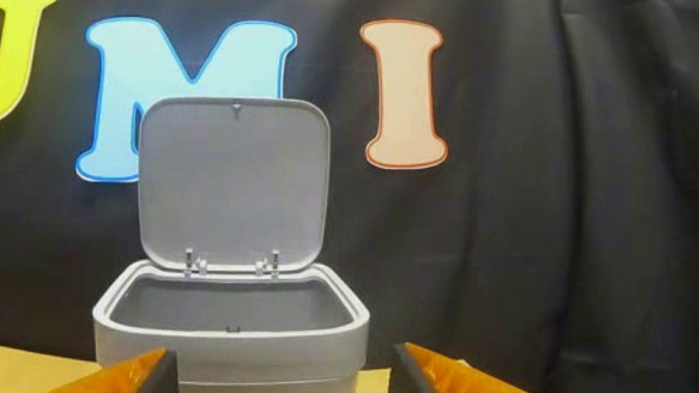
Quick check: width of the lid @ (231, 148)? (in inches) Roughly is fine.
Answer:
8 inches
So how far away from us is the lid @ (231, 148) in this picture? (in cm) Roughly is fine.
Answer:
44 centimetres
